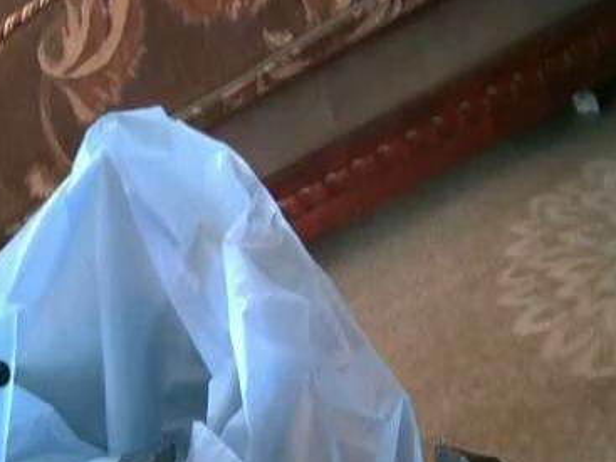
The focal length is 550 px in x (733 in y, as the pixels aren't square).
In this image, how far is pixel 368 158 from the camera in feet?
2.564

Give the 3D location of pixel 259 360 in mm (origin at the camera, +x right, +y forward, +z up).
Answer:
(-20, 217, -39)

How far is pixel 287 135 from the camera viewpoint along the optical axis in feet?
2.511

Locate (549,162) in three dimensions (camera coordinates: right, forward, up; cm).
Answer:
(37.0, 86.7, 7.8)

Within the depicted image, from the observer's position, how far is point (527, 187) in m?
0.834

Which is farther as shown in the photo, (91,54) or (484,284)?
(484,284)

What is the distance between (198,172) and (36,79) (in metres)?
0.455

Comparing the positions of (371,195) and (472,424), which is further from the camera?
(371,195)

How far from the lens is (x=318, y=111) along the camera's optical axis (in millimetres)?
764

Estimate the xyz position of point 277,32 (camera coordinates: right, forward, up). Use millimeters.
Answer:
(-36, 644, 171)

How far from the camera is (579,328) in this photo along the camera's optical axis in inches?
22.74

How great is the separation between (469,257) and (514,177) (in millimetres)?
177

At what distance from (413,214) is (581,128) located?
285mm

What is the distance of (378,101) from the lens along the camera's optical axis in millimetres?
778

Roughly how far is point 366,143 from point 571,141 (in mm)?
347

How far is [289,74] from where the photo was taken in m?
0.688

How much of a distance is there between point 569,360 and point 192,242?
0.434 meters

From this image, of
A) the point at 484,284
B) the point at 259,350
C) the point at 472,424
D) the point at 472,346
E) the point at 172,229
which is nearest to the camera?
the point at 259,350

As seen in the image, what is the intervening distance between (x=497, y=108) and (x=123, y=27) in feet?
1.681

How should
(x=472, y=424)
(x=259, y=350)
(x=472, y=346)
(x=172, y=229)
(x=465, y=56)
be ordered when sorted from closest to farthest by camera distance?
(x=259, y=350), (x=172, y=229), (x=472, y=424), (x=472, y=346), (x=465, y=56)

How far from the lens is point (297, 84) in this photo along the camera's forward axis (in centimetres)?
74.8

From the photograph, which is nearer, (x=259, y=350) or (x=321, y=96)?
(x=259, y=350)

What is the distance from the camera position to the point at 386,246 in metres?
0.859
